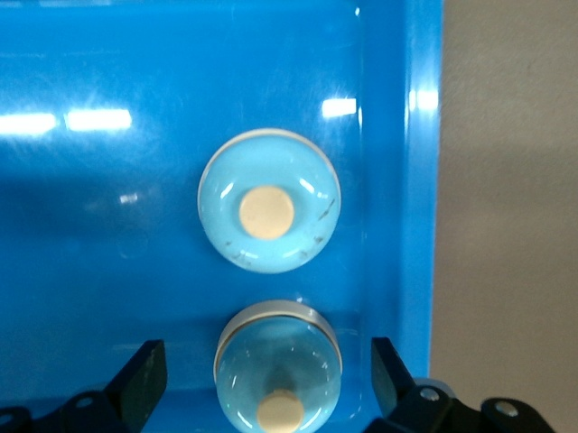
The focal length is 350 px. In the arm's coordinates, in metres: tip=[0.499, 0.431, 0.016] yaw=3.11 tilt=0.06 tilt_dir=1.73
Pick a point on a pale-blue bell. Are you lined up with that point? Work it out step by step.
Pale-blue bell: pixel (277, 365)
Spot straight below the gripper: (268, 345)
Error right in the picture ≈ 0.004 m
Error up in the picture ≈ -0.001 m
Picture right, in the arm's axes = (cos(yaw), sin(yaw)) = (cos(3.11), sin(3.11)) = (-1.000, 0.032)
Picture up, in the arm's axes = (-sin(yaw), cos(yaw)) = (-0.032, -1.000)
Move = error right × picture right + error up × picture up = 0.004 × (-1.000, 0.032) + (-0.001) × (-0.032, -1.000) = (-0.004, 0.001) m
Target = tip + move = (0.499, 0.431) + (-0.004, 0.001) = (0.495, 0.432) m
Distance to move = √((-0.004)² + 0.001²) = 0.004 m
Lined up (within 0.02 m)? 0.004 < 0.02, so yes
